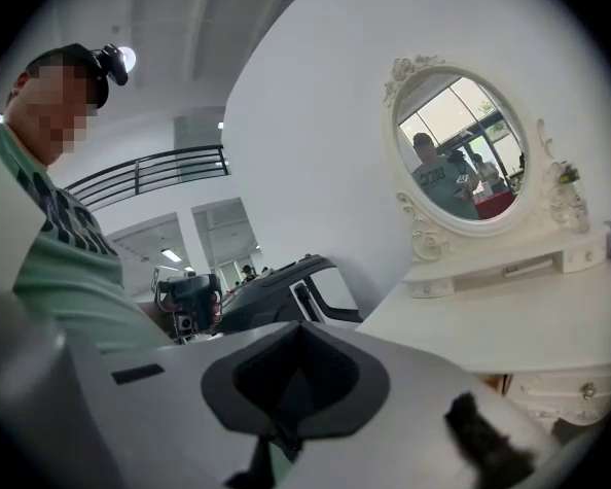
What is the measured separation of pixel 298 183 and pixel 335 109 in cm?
55.1

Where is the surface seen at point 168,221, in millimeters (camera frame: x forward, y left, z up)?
(1872, 2073, 348)

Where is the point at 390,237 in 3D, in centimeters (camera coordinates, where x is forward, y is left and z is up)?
(68.6, -40.1, 3.4)

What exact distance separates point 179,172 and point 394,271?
10.390 feet

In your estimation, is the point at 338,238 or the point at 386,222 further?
the point at 338,238

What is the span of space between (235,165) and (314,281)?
7.478 feet

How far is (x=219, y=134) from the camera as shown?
284.5 cm

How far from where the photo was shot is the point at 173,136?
220.9 cm

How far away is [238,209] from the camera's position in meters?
2.763

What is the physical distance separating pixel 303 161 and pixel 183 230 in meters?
1.836

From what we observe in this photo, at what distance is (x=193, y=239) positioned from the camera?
180.1 centimetres

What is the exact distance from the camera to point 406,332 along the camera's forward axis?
39.0 cm

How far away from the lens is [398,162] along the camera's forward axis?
1.738 feet

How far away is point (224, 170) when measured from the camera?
7.894 ft

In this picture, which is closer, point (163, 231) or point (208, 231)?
point (163, 231)

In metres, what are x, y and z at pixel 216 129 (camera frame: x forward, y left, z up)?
(2.812, 2.041, 2.684)

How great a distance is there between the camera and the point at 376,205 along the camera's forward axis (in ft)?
2.264

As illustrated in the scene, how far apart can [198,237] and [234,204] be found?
883 mm

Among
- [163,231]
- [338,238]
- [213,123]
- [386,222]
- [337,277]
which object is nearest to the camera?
[386,222]

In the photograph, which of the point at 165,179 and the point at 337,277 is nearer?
the point at 337,277

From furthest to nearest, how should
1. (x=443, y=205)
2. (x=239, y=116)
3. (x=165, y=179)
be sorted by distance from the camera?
(x=165, y=179) → (x=239, y=116) → (x=443, y=205)

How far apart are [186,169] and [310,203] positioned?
2.500 meters

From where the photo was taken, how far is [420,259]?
0.581 metres
